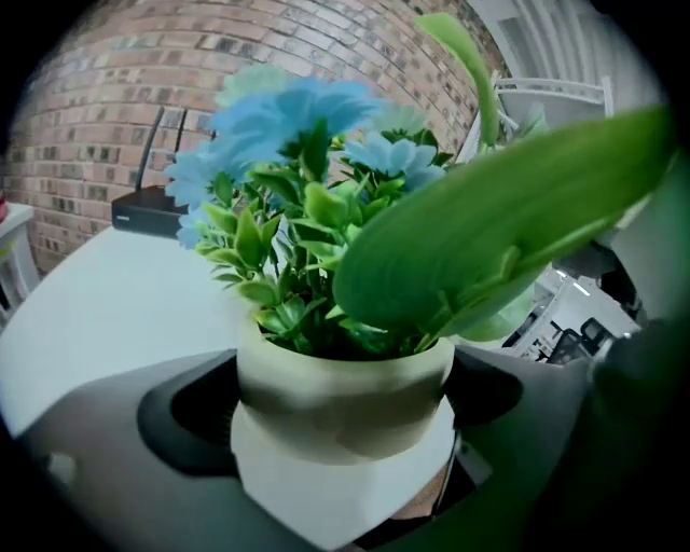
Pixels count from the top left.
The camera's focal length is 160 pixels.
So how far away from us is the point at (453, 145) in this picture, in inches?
21.4 in.

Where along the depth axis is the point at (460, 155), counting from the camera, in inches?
21.0 in.

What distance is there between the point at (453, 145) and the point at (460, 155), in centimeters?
7.0 cm.

